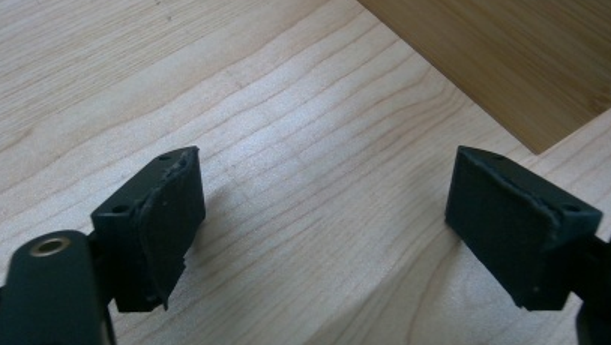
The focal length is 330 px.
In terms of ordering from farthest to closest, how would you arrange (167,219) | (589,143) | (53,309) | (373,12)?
(373,12)
(589,143)
(167,219)
(53,309)

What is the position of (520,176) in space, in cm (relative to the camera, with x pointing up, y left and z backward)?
(-0.1, -4.6, -7.0)

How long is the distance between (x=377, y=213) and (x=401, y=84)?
2.00 inches

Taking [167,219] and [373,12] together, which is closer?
[167,219]

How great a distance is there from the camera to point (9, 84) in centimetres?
11.9

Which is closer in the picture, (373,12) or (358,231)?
(358,231)

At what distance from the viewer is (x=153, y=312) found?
89mm

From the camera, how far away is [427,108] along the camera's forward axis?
11.6 centimetres

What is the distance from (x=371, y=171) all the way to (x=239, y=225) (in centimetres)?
4.5

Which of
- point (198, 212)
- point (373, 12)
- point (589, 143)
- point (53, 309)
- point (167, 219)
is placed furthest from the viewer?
point (373, 12)

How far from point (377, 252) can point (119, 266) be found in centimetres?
6.7

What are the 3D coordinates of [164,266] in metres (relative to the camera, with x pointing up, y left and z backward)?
(-0.020, 0.030, -0.069)

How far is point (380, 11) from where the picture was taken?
130 millimetres

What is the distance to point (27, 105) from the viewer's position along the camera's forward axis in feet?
0.378

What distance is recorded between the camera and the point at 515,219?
6.6 cm

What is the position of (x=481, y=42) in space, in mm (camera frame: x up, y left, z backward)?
(41, -55, -102)

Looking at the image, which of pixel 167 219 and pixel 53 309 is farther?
pixel 167 219

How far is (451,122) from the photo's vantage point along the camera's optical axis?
11.4 cm

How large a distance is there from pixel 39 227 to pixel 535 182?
13.3 centimetres

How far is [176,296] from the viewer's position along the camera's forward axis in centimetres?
9.1

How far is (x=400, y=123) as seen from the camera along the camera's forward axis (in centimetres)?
11.4

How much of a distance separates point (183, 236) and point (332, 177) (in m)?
0.049

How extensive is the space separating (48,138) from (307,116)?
0.291ft
